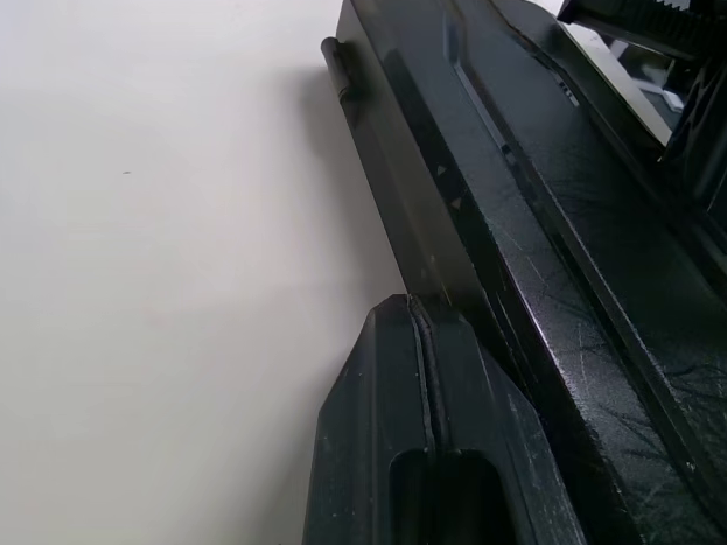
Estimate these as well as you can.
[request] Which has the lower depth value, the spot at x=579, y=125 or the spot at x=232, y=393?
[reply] The spot at x=232, y=393.
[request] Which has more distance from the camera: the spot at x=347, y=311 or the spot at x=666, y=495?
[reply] The spot at x=347, y=311.
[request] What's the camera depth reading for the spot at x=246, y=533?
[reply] 0.08 m.
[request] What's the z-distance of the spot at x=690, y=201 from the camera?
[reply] 0.11 m.
